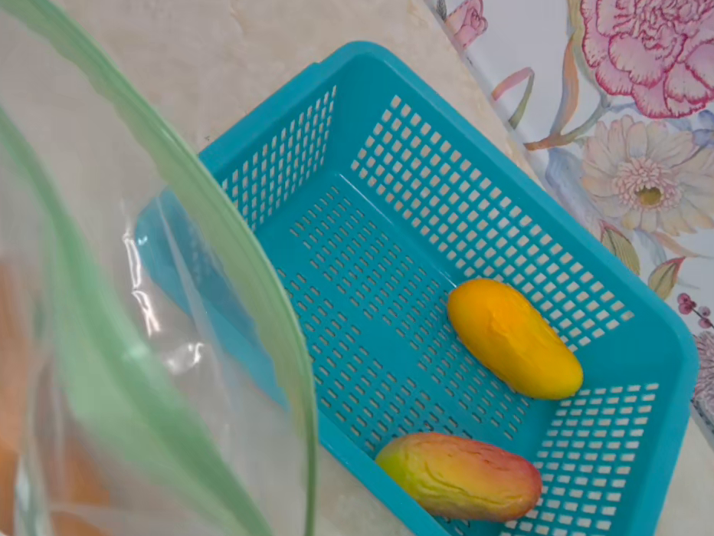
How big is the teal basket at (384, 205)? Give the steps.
Real span ≈ 35.9 cm
Edges: (235, 125), (654, 529)
Apparent span = √((654 − 235)² + (529 − 125)²) = 582 px
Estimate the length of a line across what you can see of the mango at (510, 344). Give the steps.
Real span ≈ 5.8 cm
Edges: (486, 367), (542, 316)
Apparent span = √((542 − 486)² + (367 − 316)²) = 76 px
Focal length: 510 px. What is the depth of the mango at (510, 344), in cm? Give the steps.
Distance from the camera = focal length × real span ÷ apparent span = 510 × 5.8 ÷ 76 = 38.9 cm
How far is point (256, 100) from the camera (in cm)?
48.4
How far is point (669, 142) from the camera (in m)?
0.476
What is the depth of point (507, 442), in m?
0.428
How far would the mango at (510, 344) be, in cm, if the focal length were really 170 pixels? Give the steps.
Distance from the camera = focal length × real span ÷ apparent span = 170 × 5.8 ÷ 76 = 13.0 cm
